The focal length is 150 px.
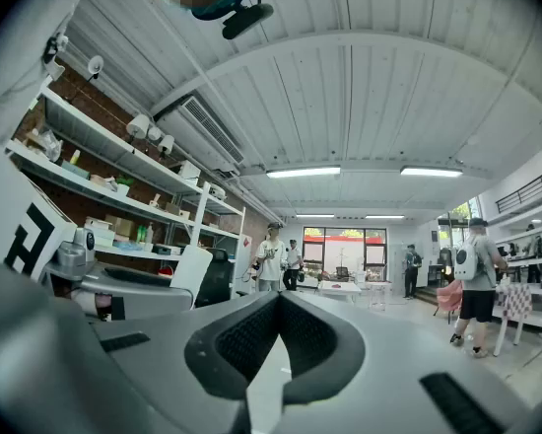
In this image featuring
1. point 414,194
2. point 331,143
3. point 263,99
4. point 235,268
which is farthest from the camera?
point 414,194

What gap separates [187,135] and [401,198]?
16.342ft

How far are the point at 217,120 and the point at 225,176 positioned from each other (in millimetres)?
1230

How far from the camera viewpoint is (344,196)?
3.802 m

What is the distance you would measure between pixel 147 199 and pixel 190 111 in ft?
4.162

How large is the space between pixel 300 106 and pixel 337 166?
1002 millimetres

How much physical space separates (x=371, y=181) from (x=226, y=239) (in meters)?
3.286

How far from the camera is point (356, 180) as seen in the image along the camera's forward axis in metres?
2.905

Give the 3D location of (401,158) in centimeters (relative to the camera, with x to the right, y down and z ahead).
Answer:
(221.9, -102.5, 193.5)

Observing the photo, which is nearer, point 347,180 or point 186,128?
point 186,128

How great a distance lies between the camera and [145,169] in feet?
4.283

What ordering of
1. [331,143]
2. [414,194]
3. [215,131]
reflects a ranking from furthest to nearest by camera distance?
1. [414,194]
2. [331,143]
3. [215,131]

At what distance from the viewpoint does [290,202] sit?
4.620 meters

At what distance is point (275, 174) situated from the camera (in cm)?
241.4

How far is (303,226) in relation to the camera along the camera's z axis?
18.968ft

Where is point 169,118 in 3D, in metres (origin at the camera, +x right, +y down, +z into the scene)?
(-1.258, -1.208, 1.468)

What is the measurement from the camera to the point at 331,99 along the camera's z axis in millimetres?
1374

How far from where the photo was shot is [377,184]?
2.902 meters

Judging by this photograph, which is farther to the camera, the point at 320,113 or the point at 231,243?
the point at 231,243

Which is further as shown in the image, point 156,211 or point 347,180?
point 347,180

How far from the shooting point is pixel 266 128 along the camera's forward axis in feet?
6.537

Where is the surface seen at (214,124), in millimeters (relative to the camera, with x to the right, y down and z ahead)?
(-740, -1187, 1702)

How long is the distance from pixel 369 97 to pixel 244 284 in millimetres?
3541
